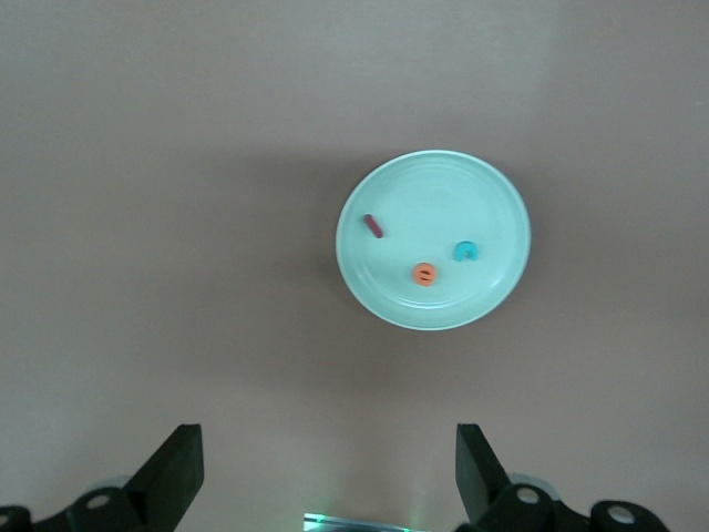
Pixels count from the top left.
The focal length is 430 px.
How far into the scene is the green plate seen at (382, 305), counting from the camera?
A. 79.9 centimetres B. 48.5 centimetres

B.

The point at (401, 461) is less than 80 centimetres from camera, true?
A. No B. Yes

B.

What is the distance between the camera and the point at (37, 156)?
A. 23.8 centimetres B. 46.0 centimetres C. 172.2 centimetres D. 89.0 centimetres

B.

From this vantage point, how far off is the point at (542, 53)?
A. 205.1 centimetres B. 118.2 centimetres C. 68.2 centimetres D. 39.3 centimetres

D.

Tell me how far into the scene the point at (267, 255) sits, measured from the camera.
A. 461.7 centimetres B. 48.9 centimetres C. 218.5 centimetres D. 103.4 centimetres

B.

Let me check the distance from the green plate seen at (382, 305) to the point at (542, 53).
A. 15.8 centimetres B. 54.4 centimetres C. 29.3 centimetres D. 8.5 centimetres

C.

